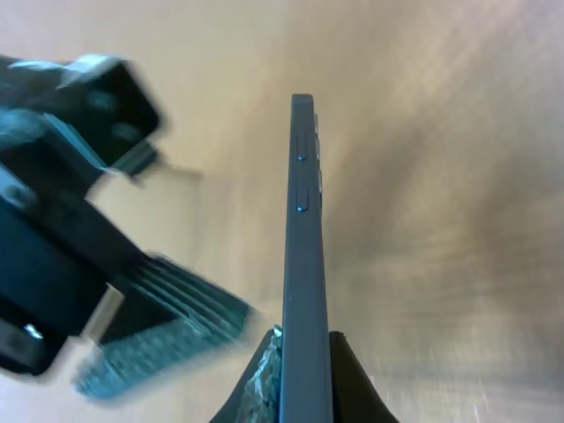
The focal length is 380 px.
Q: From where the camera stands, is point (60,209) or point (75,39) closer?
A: point (60,209)
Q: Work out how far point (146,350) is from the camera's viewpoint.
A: 165 millimeters
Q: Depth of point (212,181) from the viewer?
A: 921 millimeters
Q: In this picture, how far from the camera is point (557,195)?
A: 164 millimeters
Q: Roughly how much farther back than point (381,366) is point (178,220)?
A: 737 millimeters
